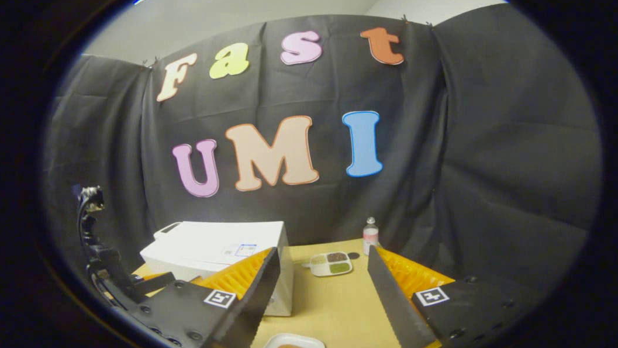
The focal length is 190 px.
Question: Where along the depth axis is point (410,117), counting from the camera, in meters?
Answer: Point (410,117) sits about 0.693 meters away.

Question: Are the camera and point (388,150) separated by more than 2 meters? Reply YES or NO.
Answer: NO

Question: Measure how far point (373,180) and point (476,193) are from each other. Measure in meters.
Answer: ~0.463 meters

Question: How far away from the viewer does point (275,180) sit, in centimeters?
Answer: 75.9 centimeters.

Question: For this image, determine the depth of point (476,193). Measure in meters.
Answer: 0.514 meters, roughly.

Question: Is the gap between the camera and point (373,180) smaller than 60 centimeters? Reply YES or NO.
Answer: NO

